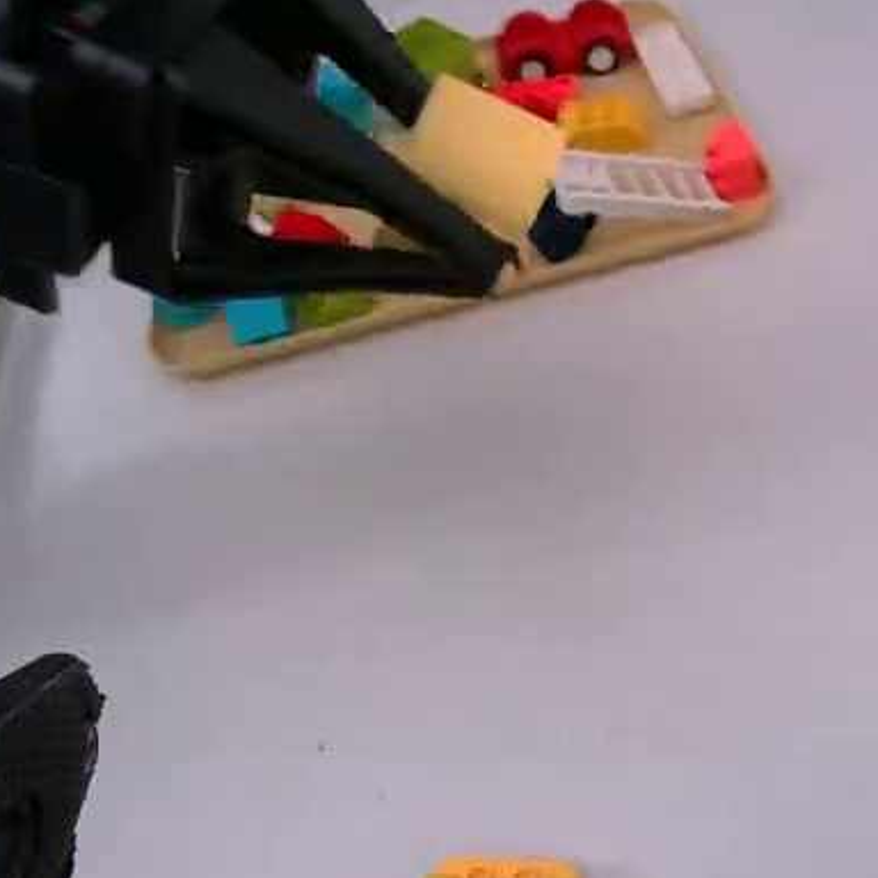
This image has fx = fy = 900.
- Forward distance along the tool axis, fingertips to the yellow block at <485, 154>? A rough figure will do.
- 13 cm.
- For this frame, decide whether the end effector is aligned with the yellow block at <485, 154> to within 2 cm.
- No.
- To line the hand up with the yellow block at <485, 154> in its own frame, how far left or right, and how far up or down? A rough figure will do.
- Left by 1 cm, then up by 3 cm.
